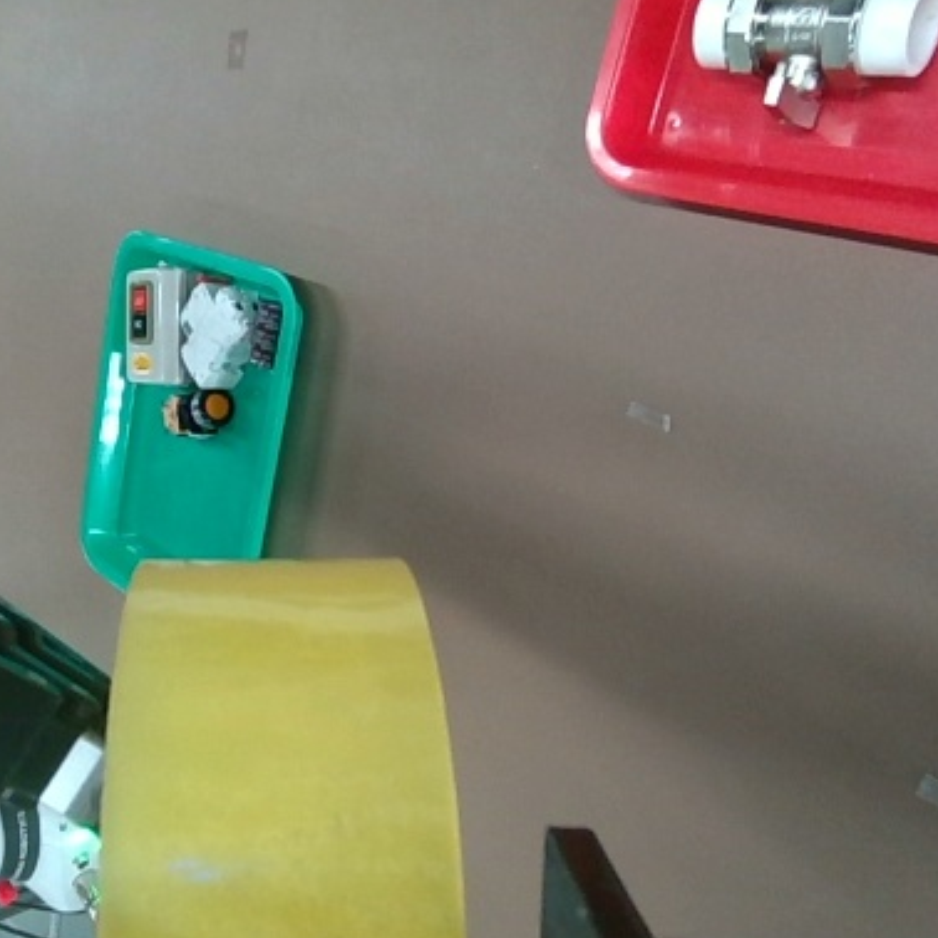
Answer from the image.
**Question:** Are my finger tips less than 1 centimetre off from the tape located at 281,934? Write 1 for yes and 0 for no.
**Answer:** 0

